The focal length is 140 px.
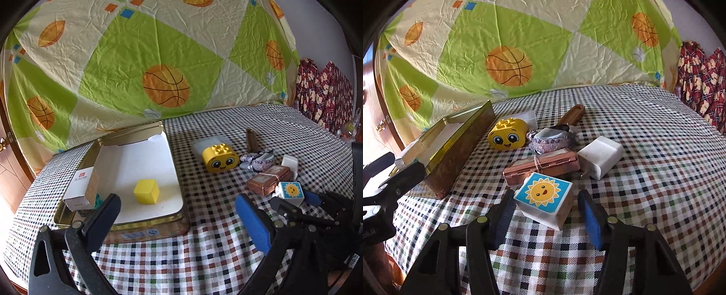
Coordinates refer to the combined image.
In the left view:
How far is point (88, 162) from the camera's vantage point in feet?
0.928

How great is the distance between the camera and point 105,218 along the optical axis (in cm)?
7.8

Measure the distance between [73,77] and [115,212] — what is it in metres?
0.489

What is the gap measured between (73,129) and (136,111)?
0.876 feet

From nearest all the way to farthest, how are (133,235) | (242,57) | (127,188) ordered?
1. (133,235)
2. (127,188)
3. (242,57)

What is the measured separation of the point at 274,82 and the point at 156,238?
744 mm

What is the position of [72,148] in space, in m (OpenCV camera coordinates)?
(-0.440, -0.027, 0.462)

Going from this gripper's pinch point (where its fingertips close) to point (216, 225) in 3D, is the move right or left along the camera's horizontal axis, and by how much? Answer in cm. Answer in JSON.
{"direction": "right", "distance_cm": 5.1}

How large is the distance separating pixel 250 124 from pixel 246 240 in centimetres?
37.0

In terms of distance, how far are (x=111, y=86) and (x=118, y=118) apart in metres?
0.126

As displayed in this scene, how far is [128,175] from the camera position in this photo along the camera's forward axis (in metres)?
0.265

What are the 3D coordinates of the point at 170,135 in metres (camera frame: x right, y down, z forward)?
(-0.019, -0.056, 0.399)

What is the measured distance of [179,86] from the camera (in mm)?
433

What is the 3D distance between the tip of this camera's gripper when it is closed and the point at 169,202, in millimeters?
77

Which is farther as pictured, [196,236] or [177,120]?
[177,120]

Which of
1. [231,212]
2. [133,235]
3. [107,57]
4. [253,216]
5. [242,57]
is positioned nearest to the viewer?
[253,216]

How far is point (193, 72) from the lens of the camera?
16.30 inches

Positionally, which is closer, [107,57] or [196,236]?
[196,236]

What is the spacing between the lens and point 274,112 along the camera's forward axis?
44.5cm

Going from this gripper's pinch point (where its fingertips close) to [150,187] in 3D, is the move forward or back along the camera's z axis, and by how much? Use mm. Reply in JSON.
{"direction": "forward", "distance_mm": 64}

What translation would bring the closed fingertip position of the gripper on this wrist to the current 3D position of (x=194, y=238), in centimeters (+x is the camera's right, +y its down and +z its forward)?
(2.1, 6.9, 1.8)

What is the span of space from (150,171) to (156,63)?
347 mm

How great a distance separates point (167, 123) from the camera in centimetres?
48.1

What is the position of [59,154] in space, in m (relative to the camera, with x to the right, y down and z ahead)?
(-0.518, -0.002, 0.450)

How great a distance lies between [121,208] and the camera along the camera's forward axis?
7.76 inches

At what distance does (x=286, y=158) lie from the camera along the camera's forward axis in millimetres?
207

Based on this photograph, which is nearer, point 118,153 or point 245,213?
point 245,213
